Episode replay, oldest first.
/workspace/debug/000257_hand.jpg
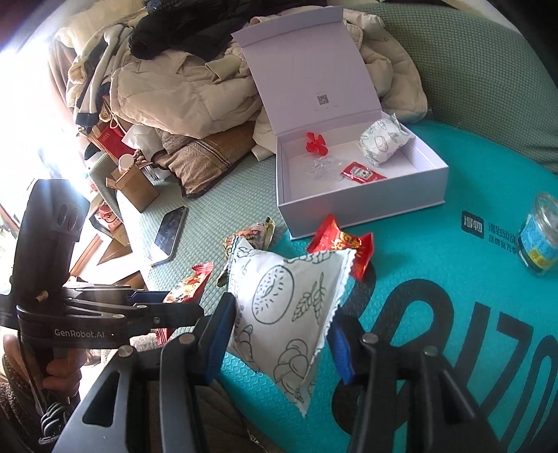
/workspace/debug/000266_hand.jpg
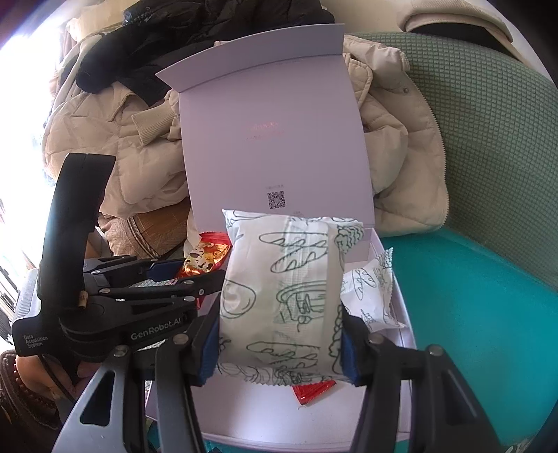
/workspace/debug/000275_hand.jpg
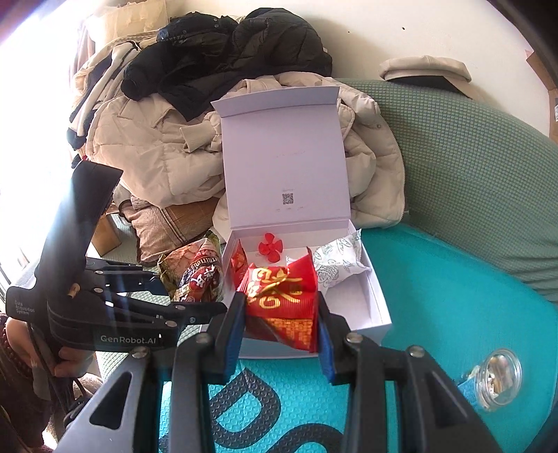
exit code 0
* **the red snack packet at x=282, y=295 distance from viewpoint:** 0.10 m
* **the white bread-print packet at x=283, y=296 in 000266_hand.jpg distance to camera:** 0.09 m
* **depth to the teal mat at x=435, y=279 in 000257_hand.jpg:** 0.18 m
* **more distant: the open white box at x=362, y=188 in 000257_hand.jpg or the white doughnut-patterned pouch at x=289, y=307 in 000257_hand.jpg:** the open white box
